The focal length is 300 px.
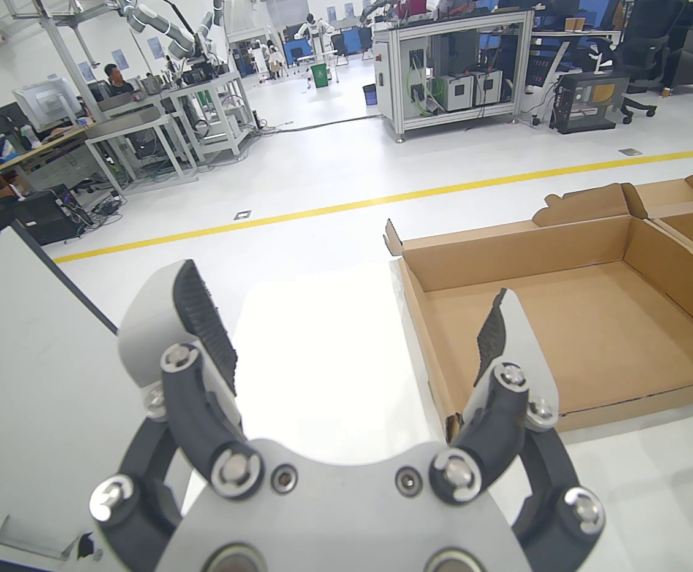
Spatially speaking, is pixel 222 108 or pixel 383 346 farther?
pixel 222 108

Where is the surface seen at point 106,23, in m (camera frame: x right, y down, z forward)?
(-3.047, -3.319, 3.239)

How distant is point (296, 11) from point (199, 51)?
3585 millimetres

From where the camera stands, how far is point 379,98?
3066mm

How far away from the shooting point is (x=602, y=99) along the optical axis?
7.732ft

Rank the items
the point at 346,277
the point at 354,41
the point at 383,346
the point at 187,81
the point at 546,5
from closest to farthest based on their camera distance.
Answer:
1. the point at 383,346
2. the point at 346,277
3. the point at 546,5
4. the point at 187,81
5. the point at 354,41

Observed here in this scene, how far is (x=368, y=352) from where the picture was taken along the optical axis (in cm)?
36.2

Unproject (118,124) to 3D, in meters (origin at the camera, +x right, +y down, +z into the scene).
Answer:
(-2.422, -1.712, 2.893)

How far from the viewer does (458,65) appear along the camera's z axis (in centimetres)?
277.9

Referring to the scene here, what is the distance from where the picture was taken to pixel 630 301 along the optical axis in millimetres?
338

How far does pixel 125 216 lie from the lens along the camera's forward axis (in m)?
2.736

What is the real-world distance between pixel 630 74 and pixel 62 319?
4145mm

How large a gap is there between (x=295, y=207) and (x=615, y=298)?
6.906ft

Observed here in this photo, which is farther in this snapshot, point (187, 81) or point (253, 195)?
point (187, 81)

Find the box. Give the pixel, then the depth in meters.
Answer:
(582, 322), 0.333 meters

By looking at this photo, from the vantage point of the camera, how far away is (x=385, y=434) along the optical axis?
0.290m

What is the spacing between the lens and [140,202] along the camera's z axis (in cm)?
290.9

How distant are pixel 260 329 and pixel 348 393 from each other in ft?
0.534
